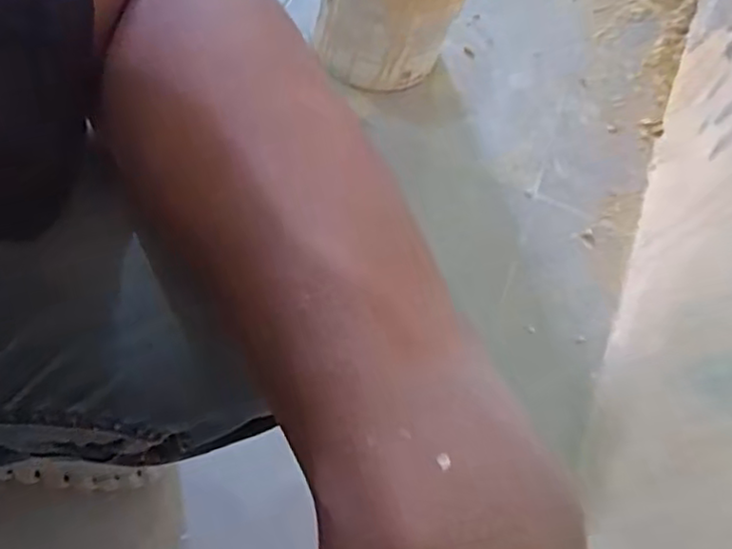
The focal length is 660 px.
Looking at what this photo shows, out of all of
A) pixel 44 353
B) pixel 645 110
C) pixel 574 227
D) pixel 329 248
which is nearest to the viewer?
pixel 329 248

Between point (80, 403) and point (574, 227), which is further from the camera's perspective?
point (574, 227)

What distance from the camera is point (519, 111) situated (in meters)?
0.93

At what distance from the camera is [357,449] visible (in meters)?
0.14

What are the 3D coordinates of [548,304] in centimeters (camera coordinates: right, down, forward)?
(19.3, 3.0, 80.4)

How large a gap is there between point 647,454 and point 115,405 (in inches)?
19.79

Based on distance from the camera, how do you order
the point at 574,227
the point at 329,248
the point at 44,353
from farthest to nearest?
the point at 574,227 → the point at 44,353 → the point at 329,248

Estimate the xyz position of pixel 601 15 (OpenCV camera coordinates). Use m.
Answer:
(0.332, -0.385, 1.032)

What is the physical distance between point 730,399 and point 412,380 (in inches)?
19.51

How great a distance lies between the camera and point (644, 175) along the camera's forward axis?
0.91m

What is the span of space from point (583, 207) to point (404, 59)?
0.930 feet

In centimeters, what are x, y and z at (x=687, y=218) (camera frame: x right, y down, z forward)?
(32.2, -6.3, 76.7)

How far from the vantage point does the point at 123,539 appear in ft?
1.84

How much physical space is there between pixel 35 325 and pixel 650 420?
552mm

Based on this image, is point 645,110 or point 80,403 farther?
point 645,110

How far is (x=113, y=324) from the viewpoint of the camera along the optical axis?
0.747ft

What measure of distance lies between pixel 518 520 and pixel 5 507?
566mm

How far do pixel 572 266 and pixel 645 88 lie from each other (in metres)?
0.32

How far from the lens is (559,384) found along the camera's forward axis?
766mm

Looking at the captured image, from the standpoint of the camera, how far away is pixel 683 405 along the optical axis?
61.0 centimetres

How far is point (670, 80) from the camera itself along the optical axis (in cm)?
99.8

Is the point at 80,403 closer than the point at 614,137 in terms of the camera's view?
Yes

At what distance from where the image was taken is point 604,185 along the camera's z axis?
0.89 m
